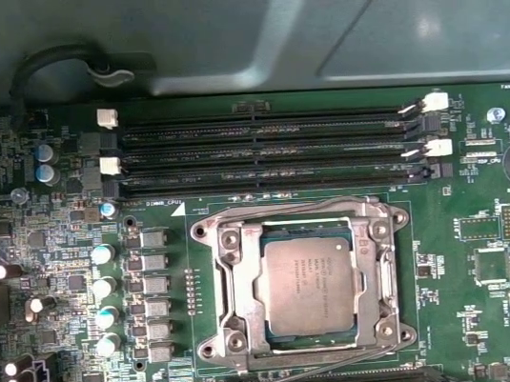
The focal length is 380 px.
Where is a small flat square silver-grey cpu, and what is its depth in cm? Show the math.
Position in the image: (309, 285)
Edges: (257, 286), (354, 286)
Span in the image = 354 − 257 = 97 px
Actual span ≈ 4.4 cm
Distance = focal length × actual span ÷ span in the image = 380 × 4.4 ÷ 97 = 17.2 cm
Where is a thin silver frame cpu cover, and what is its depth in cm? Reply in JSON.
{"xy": [382, 285], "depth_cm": 17.3}
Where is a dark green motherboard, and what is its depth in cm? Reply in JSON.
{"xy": [479, 314], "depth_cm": 18.0}
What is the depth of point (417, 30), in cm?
13.4
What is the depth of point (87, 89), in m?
0.166
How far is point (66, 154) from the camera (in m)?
0.174
